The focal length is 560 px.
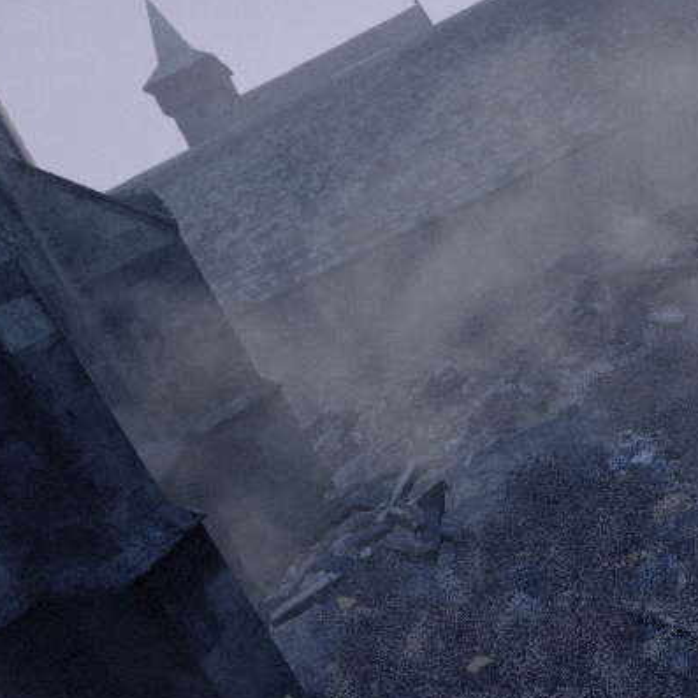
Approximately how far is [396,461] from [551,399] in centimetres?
263

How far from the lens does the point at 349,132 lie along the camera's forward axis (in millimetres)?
19529

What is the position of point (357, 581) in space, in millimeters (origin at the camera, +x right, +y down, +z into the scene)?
(146, 2452, 6317)

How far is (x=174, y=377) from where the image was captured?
304 inches

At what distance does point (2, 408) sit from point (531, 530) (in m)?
4.70

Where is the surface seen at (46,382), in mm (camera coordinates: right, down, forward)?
(-2132, 209, 4454)

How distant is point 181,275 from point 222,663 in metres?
4.62

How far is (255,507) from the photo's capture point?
802cm

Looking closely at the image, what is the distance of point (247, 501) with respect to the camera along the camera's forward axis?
7.97m

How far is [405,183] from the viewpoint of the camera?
56.7ft

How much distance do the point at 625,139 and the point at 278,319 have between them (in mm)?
11706

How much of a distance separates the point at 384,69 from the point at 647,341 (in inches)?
649

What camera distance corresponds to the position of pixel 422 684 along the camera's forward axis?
5.04m

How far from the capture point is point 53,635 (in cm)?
503

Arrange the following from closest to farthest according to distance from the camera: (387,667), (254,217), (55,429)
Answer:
1. (55,429)
2. (387,667)
3. (254,217)

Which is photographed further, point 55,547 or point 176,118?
point 176,118

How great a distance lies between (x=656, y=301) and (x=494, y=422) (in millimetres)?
3937

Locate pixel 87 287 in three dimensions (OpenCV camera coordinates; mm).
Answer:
(-3095, -790, 7286)

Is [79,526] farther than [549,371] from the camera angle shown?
No

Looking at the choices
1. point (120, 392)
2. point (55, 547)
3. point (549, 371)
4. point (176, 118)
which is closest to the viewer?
point (55, 547)

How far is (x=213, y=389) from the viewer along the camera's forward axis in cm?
788

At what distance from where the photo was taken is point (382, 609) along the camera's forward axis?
595 centimetres
